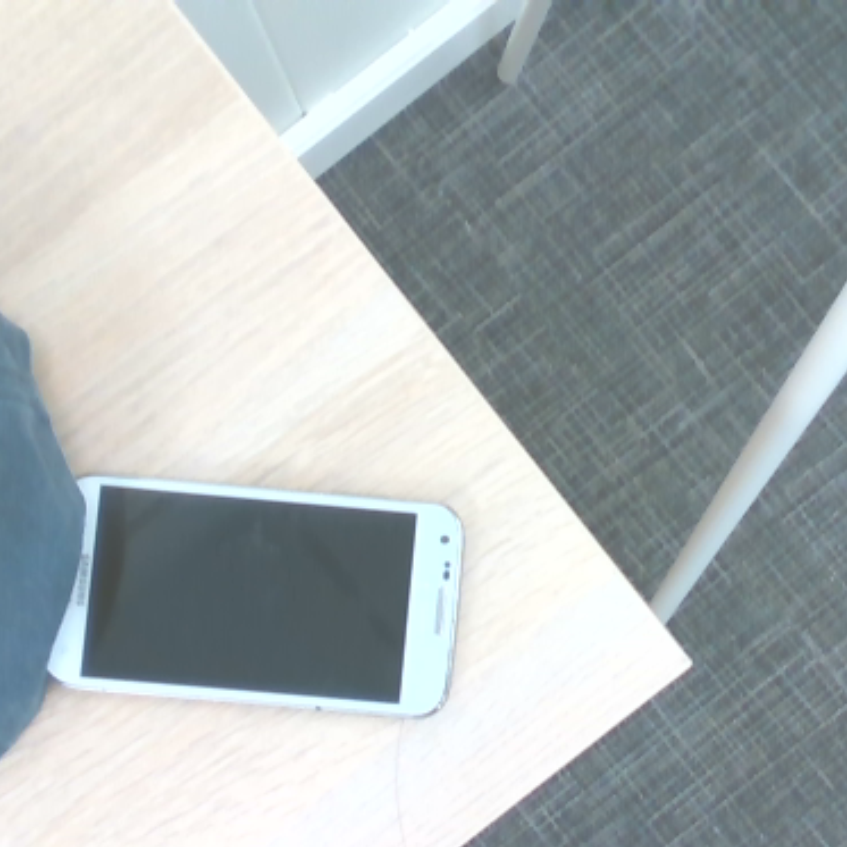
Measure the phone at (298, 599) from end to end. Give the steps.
True size ≈ 11.6 cm
Endpoints: (75, 580), (455, 613)
Size in pixels = sqrt((455 - 75)^2 + (613 - 580)^2) = 381 px
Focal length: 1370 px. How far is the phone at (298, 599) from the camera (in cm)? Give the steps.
Distance from the camera = focal length * true size / size in pixels = 1370 * 11.6 / 381 = 41.7 cm
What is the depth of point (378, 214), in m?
1.178
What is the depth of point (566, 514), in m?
0.436
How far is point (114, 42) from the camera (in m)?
0.447
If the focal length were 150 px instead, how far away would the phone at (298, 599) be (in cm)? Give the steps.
Distance from the camera = focal length * true size / size in pixels = 150 * 11.6 / 381 = 4.6 cm
